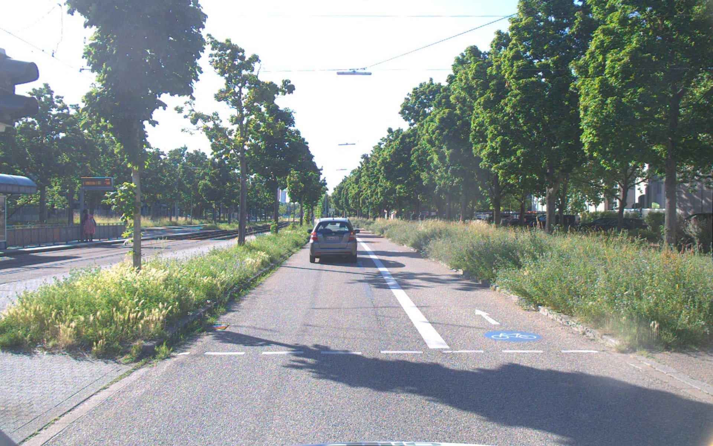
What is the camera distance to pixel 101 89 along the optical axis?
10569 millimetres

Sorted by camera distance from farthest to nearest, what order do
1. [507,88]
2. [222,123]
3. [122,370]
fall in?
[507,88]
[222,123]
[122,370]

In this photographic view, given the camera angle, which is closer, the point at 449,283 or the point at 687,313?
the point at 687,313

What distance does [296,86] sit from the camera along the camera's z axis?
2027cm

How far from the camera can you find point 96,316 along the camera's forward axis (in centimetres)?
746

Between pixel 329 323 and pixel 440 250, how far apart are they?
10791 millimetres

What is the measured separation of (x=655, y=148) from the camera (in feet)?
75.9

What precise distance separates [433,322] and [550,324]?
1.70 meters

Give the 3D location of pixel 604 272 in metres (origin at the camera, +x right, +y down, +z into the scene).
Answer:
(3.46, 0.73, 8.58)

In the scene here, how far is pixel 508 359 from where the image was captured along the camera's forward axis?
21.8 feet

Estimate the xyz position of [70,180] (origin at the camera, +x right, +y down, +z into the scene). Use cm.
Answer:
(-2818, -356, 5780)

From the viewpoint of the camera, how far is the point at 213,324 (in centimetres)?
895

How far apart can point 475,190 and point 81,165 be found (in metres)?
37.2

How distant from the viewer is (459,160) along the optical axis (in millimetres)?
40162

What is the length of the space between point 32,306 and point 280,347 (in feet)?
11.0

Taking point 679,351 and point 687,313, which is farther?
point 687,313

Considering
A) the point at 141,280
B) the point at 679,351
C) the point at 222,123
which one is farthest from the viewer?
the point at 222,123

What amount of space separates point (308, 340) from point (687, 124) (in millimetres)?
15809

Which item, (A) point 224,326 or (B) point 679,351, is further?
(A) point 224,326

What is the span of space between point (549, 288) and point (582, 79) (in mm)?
14603

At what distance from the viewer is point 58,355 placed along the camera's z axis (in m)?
6.78

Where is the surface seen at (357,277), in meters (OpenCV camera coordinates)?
(-0.13, 1.45, 15.83)

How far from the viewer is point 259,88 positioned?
21.7 metres
